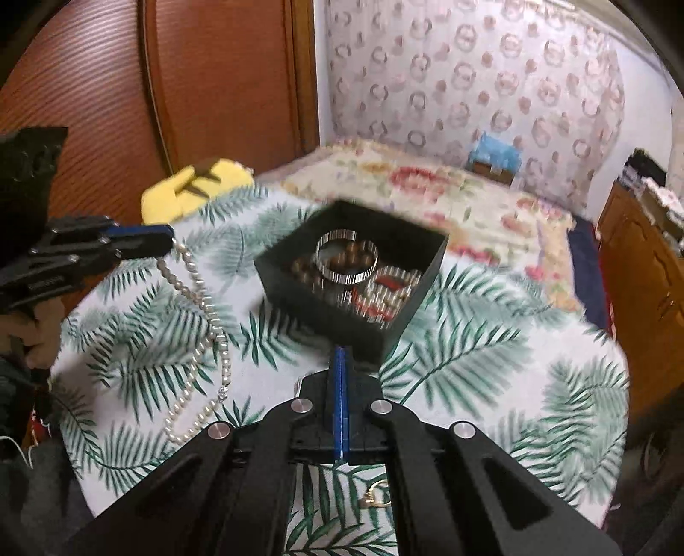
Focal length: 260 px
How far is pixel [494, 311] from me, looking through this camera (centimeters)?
23.2 cm

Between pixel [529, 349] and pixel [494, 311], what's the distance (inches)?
2.1 in

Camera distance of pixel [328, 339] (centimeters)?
22.3 cm

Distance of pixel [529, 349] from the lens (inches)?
7.9 in

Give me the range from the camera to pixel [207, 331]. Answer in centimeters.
23.2 cm

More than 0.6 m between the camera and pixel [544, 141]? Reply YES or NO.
YES

